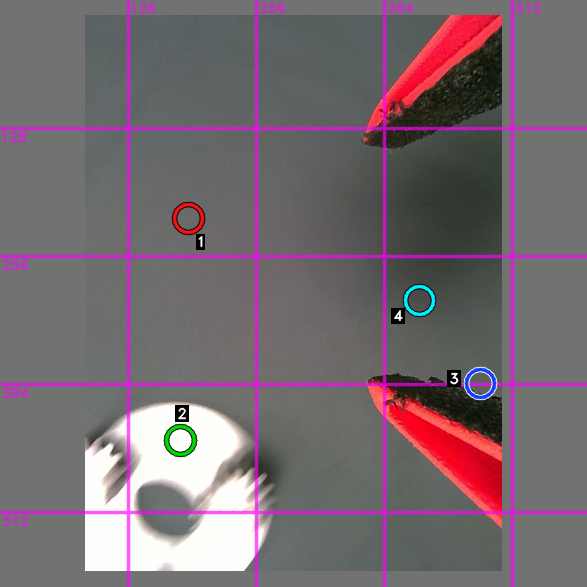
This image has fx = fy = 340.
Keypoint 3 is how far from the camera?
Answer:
23.4 cm.
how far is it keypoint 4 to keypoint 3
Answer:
7.4 cm.
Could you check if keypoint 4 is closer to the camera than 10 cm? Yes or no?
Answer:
No.
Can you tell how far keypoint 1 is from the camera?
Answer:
23.0 cm.
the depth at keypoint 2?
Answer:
22.7 cm.
